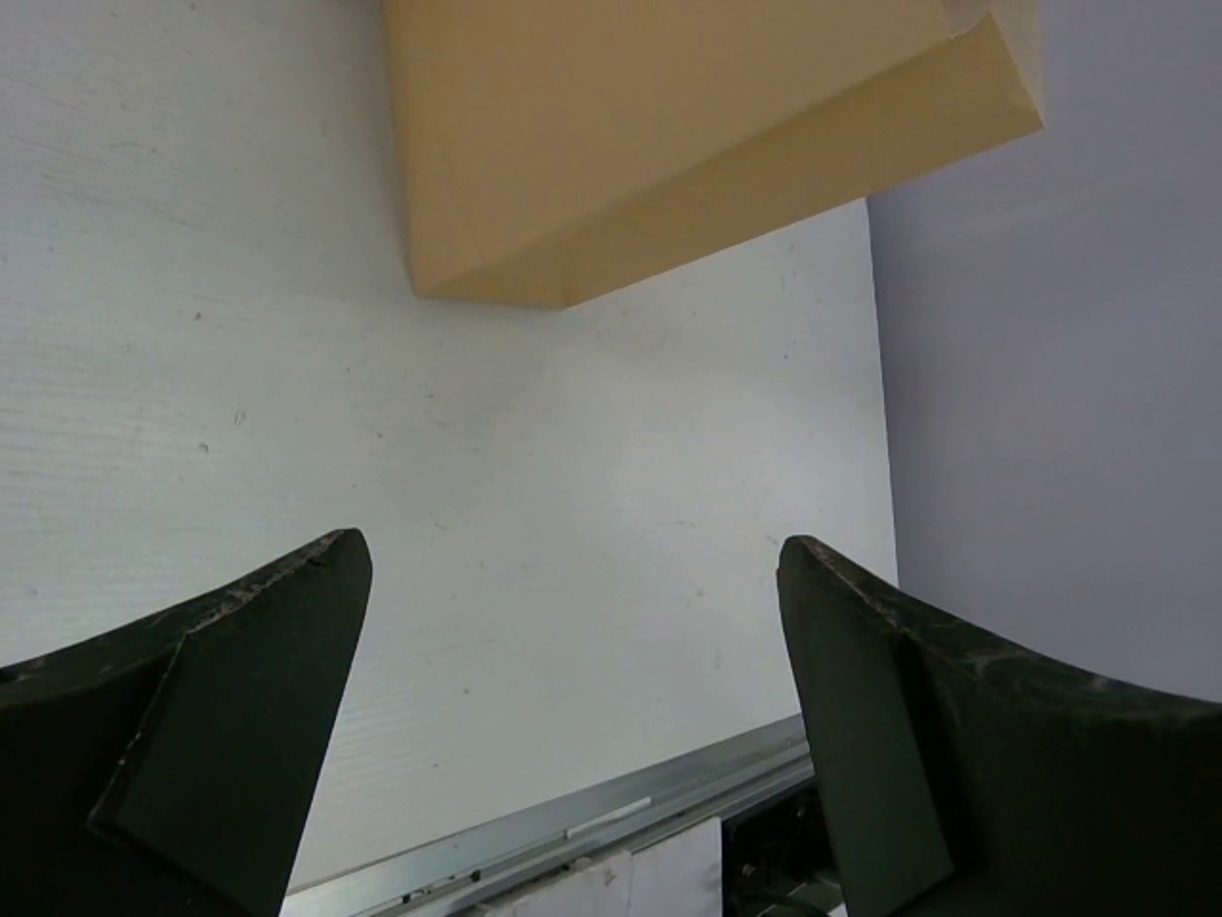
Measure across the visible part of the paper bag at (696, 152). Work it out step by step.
True size ≈ 26.1 cm
Edge pixels: (401, 152), (972, 152)
Size in pixels = 972 - 401 = 571 px
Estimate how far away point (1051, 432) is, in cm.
72.0
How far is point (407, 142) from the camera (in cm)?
37.5
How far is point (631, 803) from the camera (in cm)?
46.9
